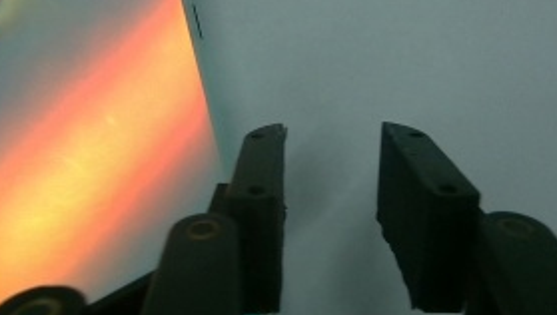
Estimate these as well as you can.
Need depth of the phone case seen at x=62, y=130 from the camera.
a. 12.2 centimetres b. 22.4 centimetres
a
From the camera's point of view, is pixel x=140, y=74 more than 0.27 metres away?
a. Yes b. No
b
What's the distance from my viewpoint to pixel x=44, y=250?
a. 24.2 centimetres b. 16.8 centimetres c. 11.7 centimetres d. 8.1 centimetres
c
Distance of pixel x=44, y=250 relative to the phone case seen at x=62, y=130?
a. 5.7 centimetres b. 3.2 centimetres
b
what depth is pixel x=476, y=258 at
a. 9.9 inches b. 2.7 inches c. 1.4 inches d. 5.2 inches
b
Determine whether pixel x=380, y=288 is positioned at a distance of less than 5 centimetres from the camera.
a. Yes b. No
b
